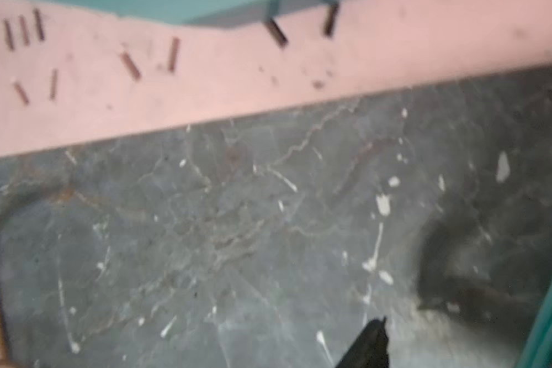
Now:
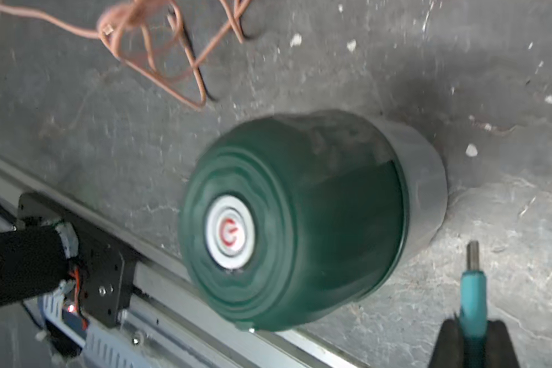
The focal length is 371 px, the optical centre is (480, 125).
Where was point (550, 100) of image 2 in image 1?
out of view
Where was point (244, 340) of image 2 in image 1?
out of view
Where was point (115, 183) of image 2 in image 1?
out of view
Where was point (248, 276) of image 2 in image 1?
out of view
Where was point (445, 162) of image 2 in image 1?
out of view
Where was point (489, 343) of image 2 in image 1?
on the gripper
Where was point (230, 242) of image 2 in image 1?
out of view
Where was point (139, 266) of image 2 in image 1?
out of view
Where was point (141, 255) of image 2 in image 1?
out of view
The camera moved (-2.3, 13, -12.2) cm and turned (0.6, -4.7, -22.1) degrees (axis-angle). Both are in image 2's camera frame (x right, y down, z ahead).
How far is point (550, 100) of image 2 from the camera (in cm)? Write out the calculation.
In image 1: out of view, so can't triangulate
Depth ≈ 21.5 cm
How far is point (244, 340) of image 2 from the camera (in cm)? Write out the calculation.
In image 1: out of view, so can't triangulate
Depth ≈ 29.5 cm
